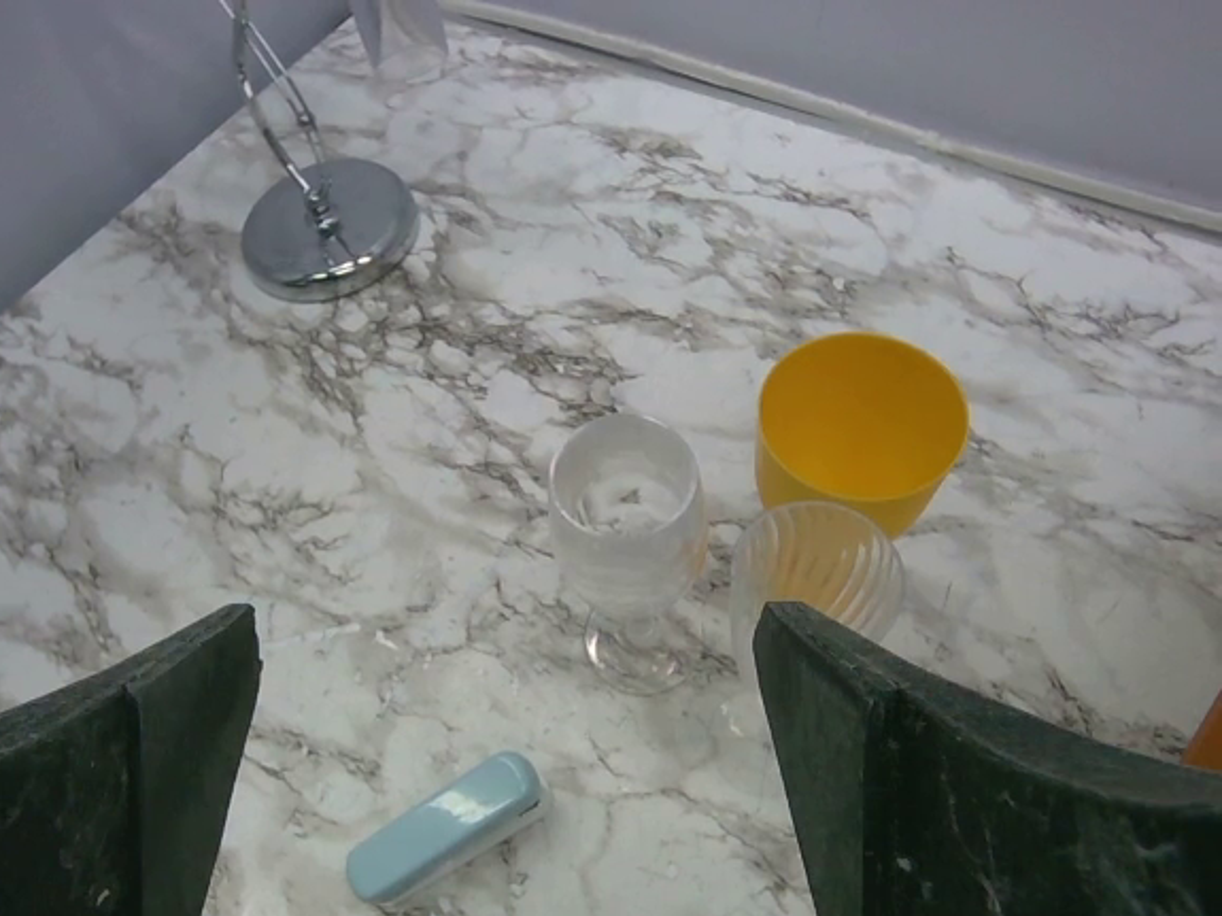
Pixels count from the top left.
Does the blue case at (496,798) stay within the width that fits between gripper fingers opened to 50 millimeters? -> Yep.
Which side is the blue case at (496,798) on compared to the yellow cup in the image, right or left? -> Left.
relative to the blue case at (496,798), is the yellow cup down or up in the photo -> Up.
